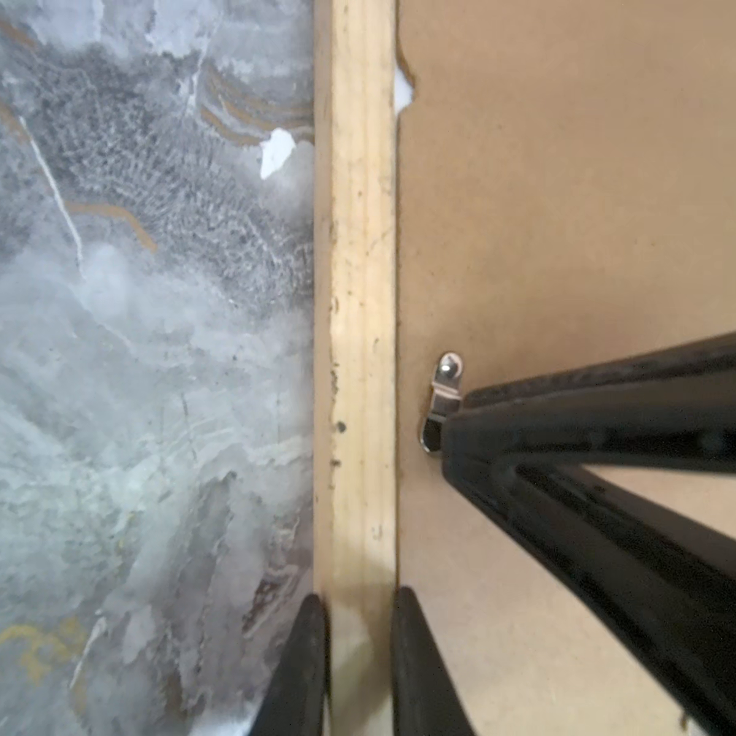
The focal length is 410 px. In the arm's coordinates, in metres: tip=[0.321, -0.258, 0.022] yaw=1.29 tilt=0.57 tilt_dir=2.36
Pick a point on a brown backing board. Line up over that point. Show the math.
Brown backing board: pixel (673, 189)
Where the gripper would land: (354, 618)
Offset right in the image ≈ 0.106 m
Offset up in the image ≈ 0.106 m
Image right, in the arm's axes = (cos(yaw), sin(yaw)) = (cos(1.29), sin(1.29)) = (0.277, 0.961)
Image up, in the arm's axes = (-sin(yaw), cos(yaw)) = (-0.961, 0.277)
Move = offset right × image right + offset up × image up = 0.106 × (0.277, 0.961) + 0.106 × (-0.961, 0.277) = (-0.073, 0.131) m
Goal = tip + move = (0.321, -0.258) + (-0.073, 0.131) = (0.248, -0.127) m
Distance to move = √((-0.073)² + 0.131²) = 0.150 m
Lined up already (within 0.02 m)? 0.150 ≥ 0.02, so no
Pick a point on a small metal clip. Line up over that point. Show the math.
Small metal clip: pixel (445, 381)
Where the gripper would land: (354, 618)
Offset right in the image ≈ 0.026 m
Offset up in the image ≈ 0.050 m
Image right, in the arm's axes = (cos(yaw), sin(yaw)) = (cos(1.29), sin(1.29)) = (0.277, 0.961)
Image up, in the arm's axes = (-sin(yaw), cos(yaw)) = (-0.961, 0.277)
Move = offset right × image right + offset up × image up = 0.026 × (0.277, 0.961) + 0.050 × (-0.961, 0.277) = (-0.041, 0.039) m
Goal = tip + move = (0.321, -0.258) + (-0.041, 0.039) = (0.280, -0.219) m
Distance to move = √((-0.041)² + 0.039²) = 0.057 m
Lined up already (within 0.02 m)? 0.057 ≥ 0.02, so no
